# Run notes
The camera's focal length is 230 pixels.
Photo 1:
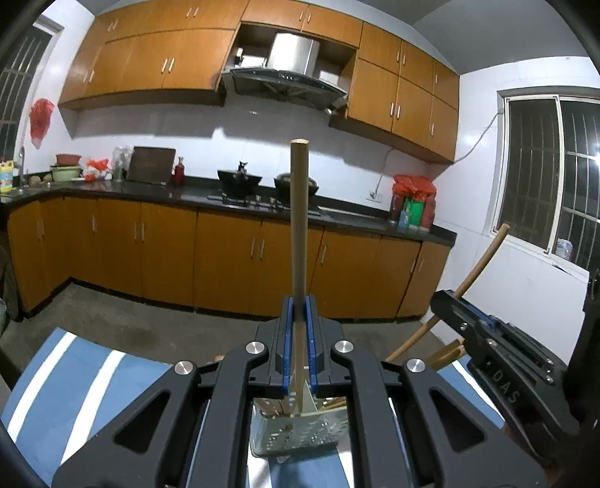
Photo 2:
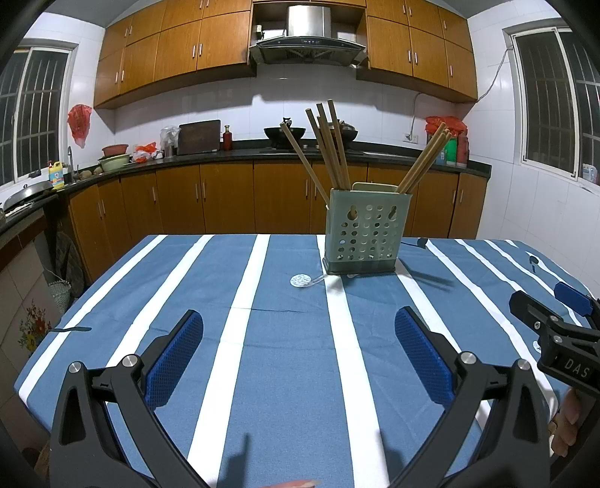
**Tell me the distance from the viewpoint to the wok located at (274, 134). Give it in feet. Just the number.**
5.1

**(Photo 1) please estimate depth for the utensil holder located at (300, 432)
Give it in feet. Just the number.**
0.7

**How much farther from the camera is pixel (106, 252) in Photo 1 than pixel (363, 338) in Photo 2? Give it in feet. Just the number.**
3.0

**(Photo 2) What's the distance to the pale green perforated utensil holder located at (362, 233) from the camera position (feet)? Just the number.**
1.2

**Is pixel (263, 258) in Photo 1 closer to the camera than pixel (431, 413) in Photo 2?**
no

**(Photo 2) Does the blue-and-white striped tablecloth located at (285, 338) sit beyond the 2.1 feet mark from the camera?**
no

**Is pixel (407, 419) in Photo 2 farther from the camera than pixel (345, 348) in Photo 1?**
yes

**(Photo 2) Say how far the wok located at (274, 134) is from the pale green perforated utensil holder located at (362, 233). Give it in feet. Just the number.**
4.7

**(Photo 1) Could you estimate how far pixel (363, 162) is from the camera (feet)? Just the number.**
6.3

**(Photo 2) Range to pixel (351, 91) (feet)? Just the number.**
5.6

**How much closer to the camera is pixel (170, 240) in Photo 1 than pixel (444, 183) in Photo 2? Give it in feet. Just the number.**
0.8

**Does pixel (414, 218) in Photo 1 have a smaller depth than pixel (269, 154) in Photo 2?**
no

